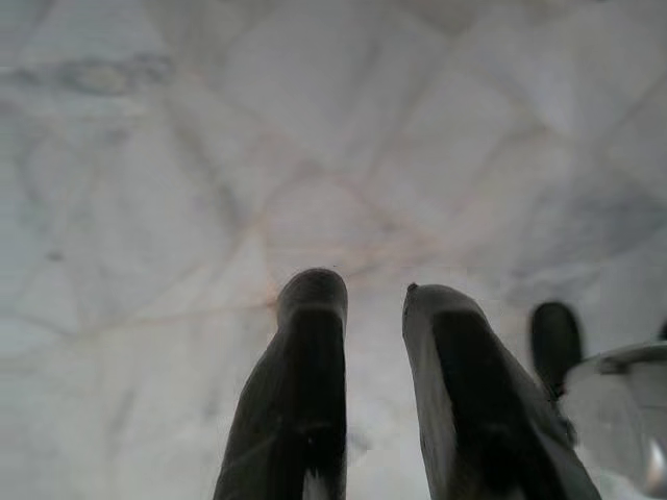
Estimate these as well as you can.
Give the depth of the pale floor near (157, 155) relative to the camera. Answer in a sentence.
The depth at the pale floor near (157, 155) is 0.815 meters.
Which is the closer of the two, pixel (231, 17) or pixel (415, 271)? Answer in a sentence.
Of pixel (231, 17) and pixel (415, 271), nearest the camera position is pixel (415, 271).
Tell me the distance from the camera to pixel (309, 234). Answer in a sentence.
Pixel (309, 234) is at a depth of 0.715 meters.
